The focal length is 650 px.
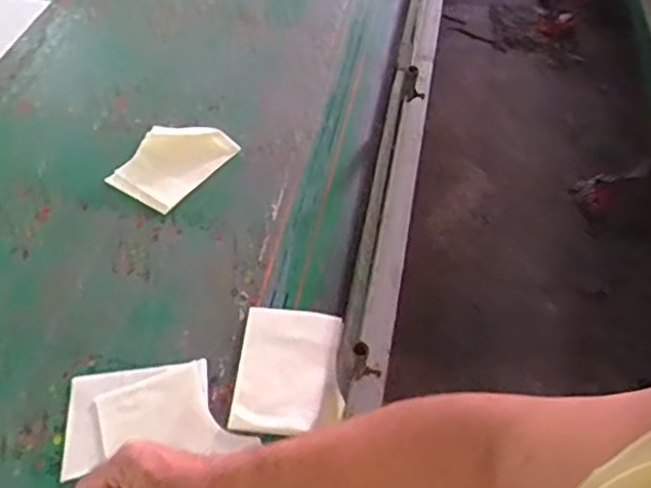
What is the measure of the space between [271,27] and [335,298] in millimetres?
607

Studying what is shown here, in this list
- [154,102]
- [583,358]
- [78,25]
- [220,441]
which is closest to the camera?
[220,441]

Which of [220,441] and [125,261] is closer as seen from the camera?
[220,441]

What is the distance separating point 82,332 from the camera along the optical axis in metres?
0.79

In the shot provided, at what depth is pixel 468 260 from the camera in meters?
1.97

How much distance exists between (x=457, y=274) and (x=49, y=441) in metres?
1.43

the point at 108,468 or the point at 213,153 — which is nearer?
the point at 108,468

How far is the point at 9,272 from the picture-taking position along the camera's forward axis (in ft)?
2.74

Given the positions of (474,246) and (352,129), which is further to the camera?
(474,246)

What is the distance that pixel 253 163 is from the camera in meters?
0.97

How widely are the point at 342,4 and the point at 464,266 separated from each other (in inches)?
38.20

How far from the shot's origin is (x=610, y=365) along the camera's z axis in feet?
6.34

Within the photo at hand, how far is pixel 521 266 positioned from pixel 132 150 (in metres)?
1.33

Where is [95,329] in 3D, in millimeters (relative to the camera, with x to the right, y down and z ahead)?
(-275, 102, 790)

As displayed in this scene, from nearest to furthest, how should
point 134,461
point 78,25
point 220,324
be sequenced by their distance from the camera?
1. point 134,461
2. point 220,324
3. point 78,25

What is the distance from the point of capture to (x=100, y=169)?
952 mm

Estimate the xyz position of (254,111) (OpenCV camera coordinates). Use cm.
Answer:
(-11.6, -21.8, 105.7)

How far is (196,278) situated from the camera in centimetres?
84.2

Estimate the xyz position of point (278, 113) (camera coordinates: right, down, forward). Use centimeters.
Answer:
(-7.7, -21.5, 105.7)

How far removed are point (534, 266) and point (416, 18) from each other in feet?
3.17

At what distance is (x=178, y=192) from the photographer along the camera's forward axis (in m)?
0.92

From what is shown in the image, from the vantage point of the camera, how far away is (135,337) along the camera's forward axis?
784mm

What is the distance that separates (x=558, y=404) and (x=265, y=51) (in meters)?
0.87
